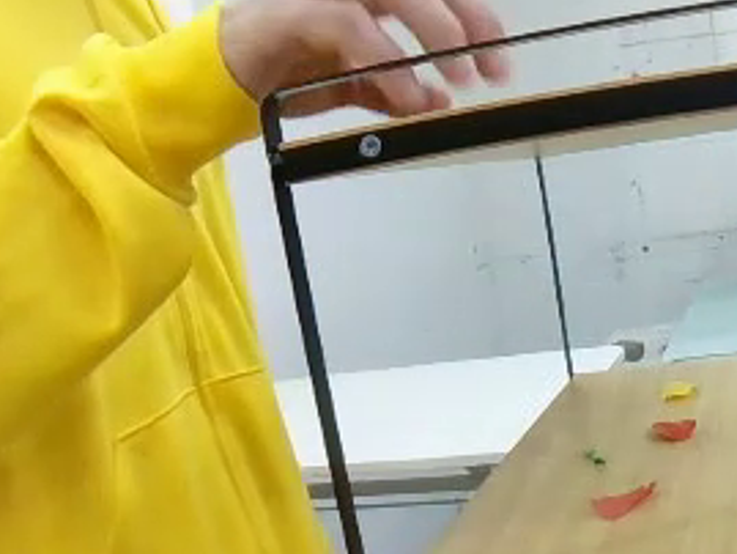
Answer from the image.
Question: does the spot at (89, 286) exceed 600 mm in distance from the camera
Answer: no

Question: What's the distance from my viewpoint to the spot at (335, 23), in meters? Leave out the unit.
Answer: 0.368

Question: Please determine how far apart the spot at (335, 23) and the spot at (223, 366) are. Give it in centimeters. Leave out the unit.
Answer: 30.3

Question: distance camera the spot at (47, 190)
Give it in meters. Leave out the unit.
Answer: 0.382

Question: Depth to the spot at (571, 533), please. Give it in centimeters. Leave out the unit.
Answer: 40.6

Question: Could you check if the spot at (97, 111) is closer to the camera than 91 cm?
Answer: yes

